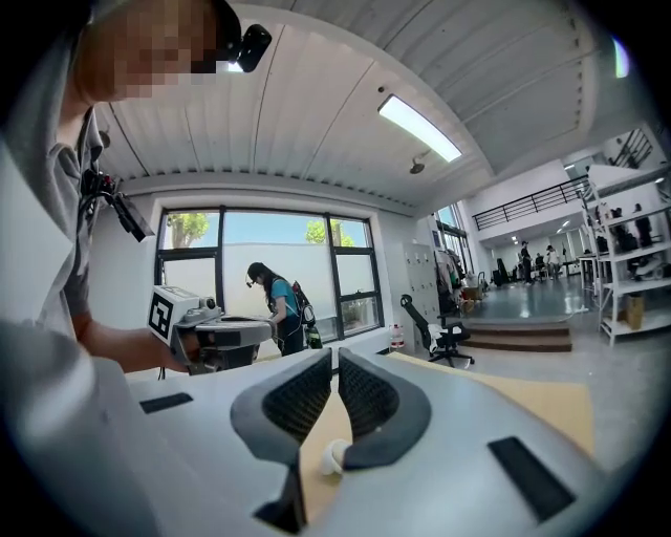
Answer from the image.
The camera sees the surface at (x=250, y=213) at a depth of 2.213 m.
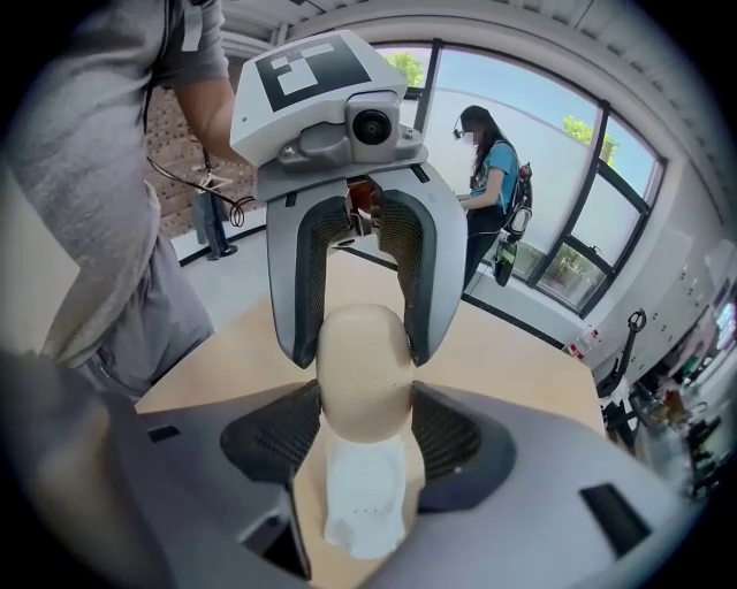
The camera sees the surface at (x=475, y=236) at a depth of 1.046 m.
